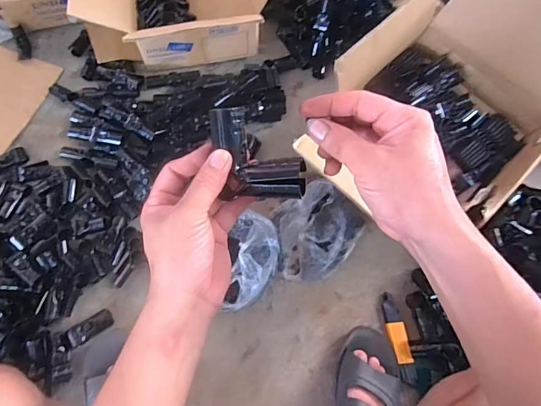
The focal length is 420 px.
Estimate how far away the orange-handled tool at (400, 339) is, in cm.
73.7
